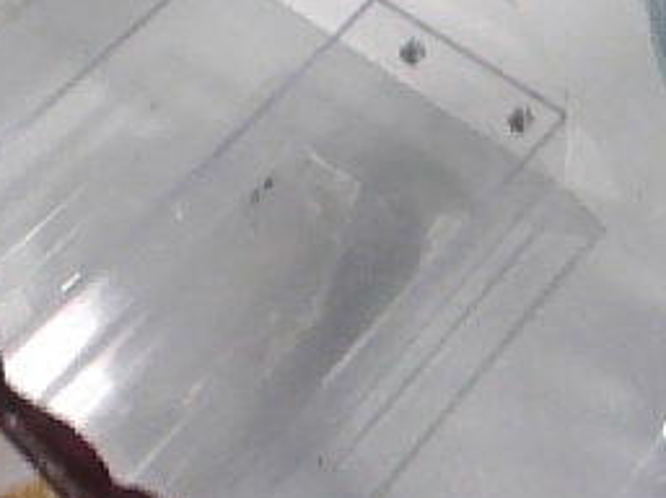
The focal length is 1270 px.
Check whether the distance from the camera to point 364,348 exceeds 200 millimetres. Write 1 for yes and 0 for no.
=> 1
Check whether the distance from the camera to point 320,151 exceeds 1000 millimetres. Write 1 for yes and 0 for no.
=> 0
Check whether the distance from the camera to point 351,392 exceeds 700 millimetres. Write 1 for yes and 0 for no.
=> 0
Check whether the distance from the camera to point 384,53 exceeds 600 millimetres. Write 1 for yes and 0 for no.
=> 0
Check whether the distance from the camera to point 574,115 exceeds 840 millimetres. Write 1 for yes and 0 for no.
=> 0
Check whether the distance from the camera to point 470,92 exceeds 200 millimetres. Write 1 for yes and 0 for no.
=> 1
